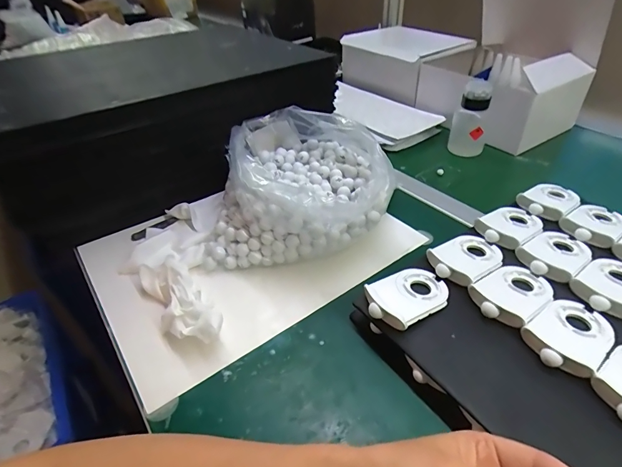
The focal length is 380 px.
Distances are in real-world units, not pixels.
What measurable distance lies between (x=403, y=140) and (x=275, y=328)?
46.1cm

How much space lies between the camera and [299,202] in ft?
1.325

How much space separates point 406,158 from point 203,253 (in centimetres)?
50.1

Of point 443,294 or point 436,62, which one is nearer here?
point 443,294

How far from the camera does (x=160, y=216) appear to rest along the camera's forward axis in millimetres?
539

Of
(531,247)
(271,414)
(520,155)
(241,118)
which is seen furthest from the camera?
(520,155)

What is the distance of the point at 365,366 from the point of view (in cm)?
36.0

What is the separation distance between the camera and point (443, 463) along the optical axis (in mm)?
208

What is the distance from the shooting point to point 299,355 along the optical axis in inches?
14.59

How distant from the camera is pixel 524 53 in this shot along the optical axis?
823 mm

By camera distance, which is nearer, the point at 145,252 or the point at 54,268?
the point at 145,252

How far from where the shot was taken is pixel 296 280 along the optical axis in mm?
440

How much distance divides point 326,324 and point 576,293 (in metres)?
0.252

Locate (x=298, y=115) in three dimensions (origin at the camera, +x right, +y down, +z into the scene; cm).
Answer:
(-1.8, -17.1, 54.9)

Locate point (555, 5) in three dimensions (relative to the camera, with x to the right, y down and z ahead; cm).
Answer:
(49.3, -45.9, 76.1)

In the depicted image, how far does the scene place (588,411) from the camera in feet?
0.960

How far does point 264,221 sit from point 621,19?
151.6 centimetres

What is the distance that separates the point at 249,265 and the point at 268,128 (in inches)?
9.00

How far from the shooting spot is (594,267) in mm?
401

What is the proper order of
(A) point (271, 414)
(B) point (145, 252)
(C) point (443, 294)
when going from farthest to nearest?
(B) point (145, 252) → (C) point (443, 294) → (A) point (271, 414)

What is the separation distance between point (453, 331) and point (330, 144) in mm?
318

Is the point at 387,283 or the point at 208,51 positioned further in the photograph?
the point at 208,51

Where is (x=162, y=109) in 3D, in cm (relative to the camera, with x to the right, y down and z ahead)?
(-18.2, -15.2, 46.4)
